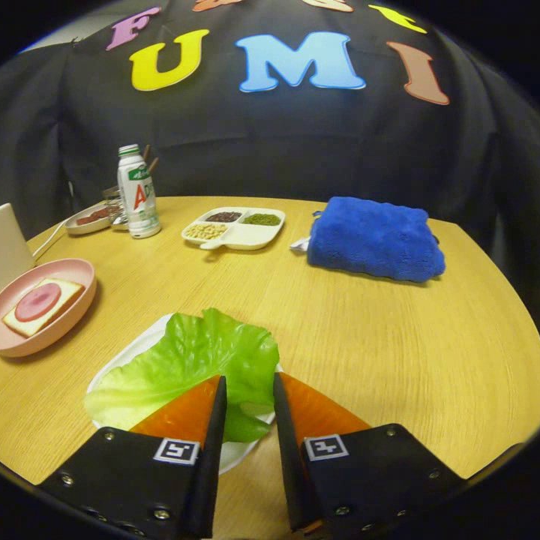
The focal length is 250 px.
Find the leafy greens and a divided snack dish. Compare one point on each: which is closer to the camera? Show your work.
Leafy greens: pixel (194, 360), depth ≈ 15.5 cm
Divided snack dish: pixel (246, 236), depth ≈ 40.1 cm
Compare the depths: 15.5 < 40.1
Closer: leafy greens
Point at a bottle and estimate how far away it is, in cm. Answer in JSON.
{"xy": [138, 191], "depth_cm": 39.4}
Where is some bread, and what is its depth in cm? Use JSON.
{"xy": [67, 293], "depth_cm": 25.3}
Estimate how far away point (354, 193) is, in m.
0.63
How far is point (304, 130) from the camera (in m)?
0.55
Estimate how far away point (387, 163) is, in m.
0.54
